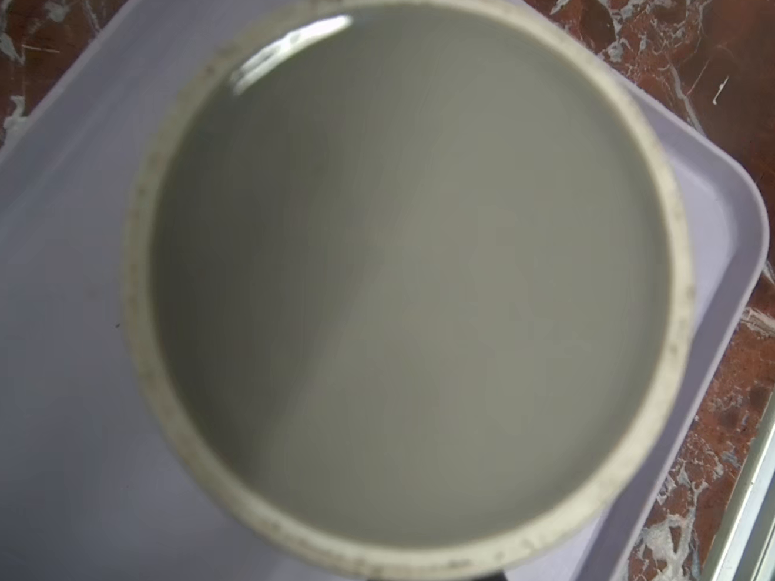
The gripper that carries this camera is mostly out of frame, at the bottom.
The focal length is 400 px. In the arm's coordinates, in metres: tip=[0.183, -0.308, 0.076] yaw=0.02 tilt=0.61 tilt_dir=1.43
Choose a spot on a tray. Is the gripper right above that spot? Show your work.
Tray: at (42, 509)
Going straight down, the gripper lands at: (434, 562)
Gap right in the picture ≈ -0.135 m
Gap up in the picture ≈ 0.001 m
Picture right, in the arm's axes = (cos(yaw), sin(yaw)) = (cos(0.02), sin(0.02)) = (1.000, 0.020)
Picture up, in the arm's axes = (-sin(yaw), cos(yaw)) = (-0.020, 1.000)
Move = gap right * picture right + gap up * picture up = -0.135 * (1.000, 0.020) + 0.001 * (-0.020, 1.000) = (-0.135, -0.002) m
New position = tip + move = (0.183, -0.308) + (-0.135, -0.002) = (0.048, -0.310) m
Distance to move = sqrt((-0.135)^2 + (-0.002)^2) = 0.135 m
Lined up (within 0.02 m)? 0.135 >= 0.02, so no
